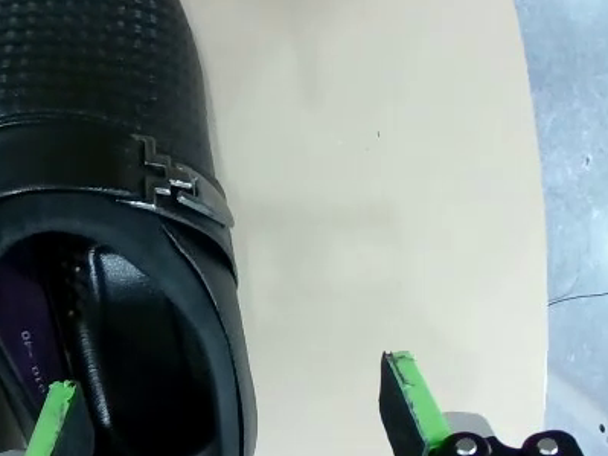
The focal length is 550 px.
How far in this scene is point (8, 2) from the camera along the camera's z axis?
14.2 cm

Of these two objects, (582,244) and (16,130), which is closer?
(16,130)

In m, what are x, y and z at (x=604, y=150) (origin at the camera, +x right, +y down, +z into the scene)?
(0.788, -0.187, 1.287)

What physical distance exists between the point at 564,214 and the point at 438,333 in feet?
3.956

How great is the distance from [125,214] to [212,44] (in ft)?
0.345

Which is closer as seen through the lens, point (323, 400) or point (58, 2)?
point (58, 2)

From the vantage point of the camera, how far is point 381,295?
0.248 meters

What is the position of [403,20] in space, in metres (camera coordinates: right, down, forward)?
(0.044, -0.087, 0.222)

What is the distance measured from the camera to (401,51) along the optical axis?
0.738 feet

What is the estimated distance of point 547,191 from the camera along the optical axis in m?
1.277

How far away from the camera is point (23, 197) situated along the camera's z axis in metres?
0.119

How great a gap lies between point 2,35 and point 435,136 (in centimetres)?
17.7

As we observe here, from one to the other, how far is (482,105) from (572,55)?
1194 millimetres

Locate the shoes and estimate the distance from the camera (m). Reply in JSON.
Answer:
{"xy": [66, 118], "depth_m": 0.137}

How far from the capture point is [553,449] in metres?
0.092

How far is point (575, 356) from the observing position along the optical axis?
141.1 cm

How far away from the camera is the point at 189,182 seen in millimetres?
151

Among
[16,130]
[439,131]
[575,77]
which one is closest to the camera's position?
[16,130]
